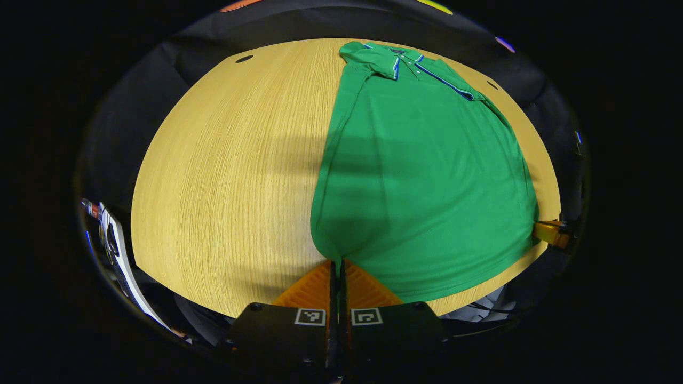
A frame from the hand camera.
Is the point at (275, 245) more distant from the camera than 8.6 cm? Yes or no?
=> Yes
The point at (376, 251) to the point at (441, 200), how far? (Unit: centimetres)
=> 8.7 cm
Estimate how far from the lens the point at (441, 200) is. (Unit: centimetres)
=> 15.0 cm
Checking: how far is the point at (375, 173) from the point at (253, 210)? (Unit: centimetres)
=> 12.3 cm
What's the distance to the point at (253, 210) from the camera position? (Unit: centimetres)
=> 14.7 cm
